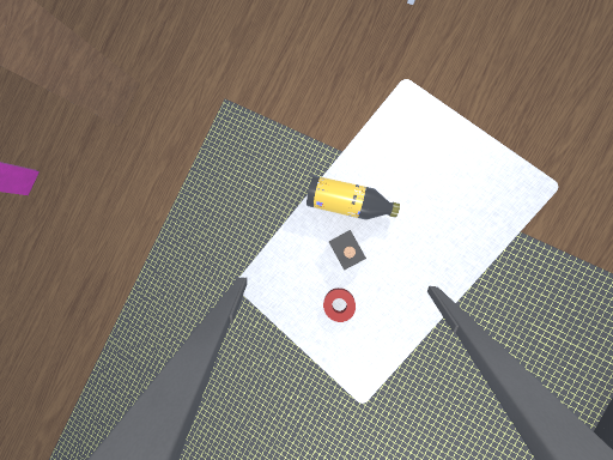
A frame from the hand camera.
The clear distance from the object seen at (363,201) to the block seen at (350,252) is 3 cm.
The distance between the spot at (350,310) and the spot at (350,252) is 13 cm.
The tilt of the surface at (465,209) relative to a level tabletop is 0°.
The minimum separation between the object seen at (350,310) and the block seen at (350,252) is 4 cm.
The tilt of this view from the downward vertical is 8°.
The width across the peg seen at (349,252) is 2 cm.
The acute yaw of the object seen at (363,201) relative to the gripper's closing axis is 11°.
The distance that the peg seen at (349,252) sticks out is 1 cm.
